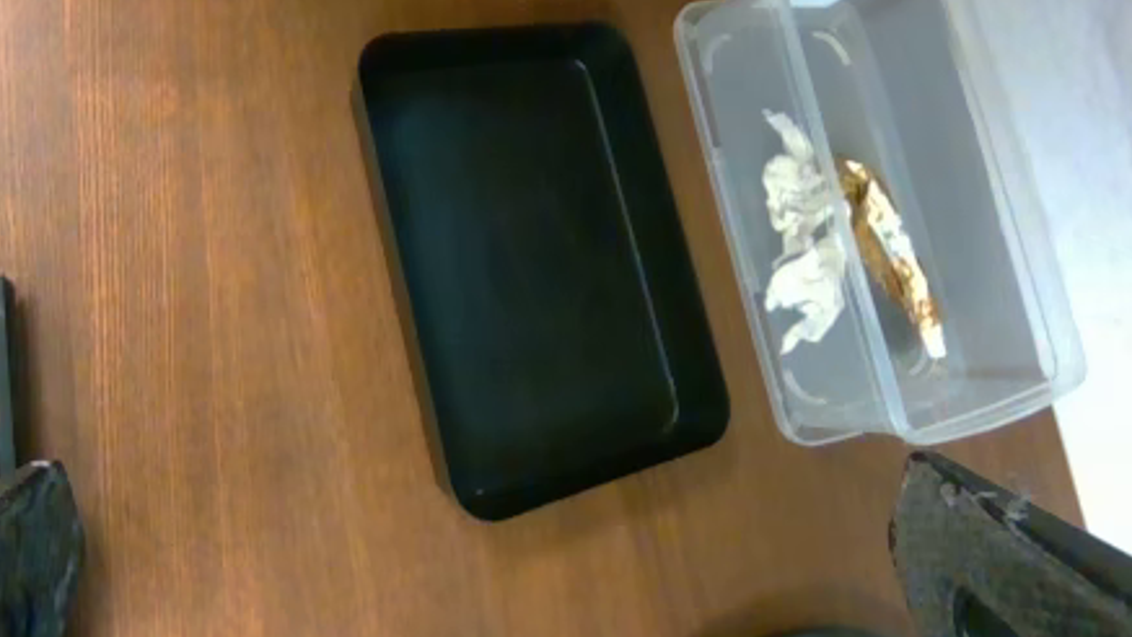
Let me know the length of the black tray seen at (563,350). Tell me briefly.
The overall length of the black tray seen at (563,350) works out to 28.0 cm.
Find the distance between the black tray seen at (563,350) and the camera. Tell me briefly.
Looking through the camera, the black tray seen at (563,350) is about 50.9 cm away.
